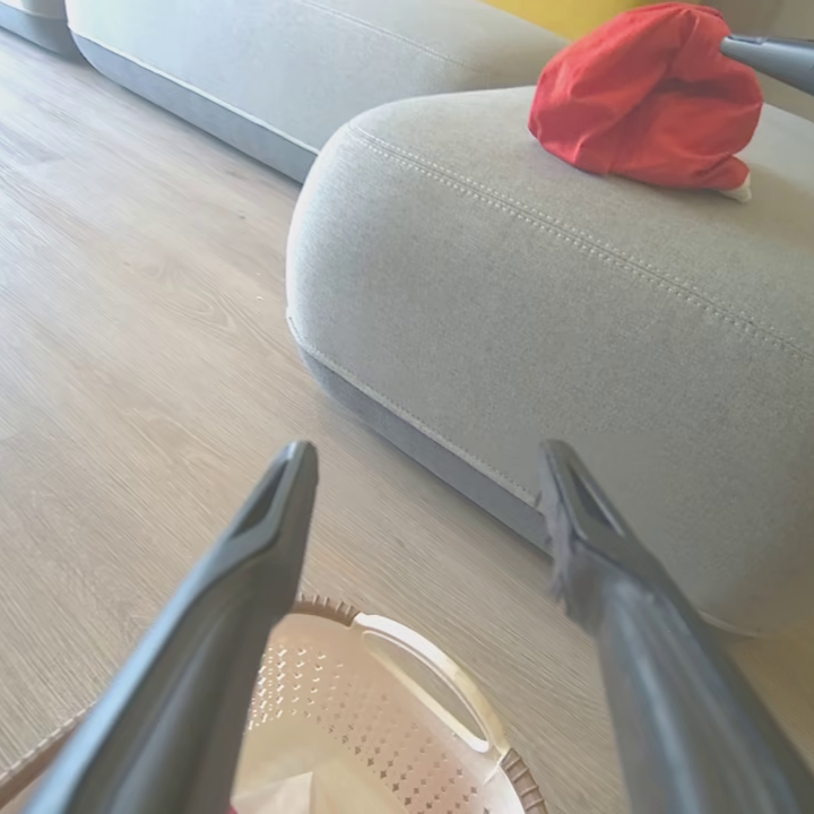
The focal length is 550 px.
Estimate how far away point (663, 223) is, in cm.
39.7
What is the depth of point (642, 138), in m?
0.41
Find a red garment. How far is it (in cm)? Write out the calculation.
Position in the image: (644, 105)
Edges: (544, 70), (759, 110)
Apparent size = √((759 - 544)² + (110 - 70)²) = 219 px
True size ≈ 15.9 cm
Depth = focal length · true size / apparent size = 550 · 15.9 / 219 = 39.9 cm
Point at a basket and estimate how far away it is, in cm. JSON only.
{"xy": [373, 716], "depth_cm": 36.8}
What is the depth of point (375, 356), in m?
0.53
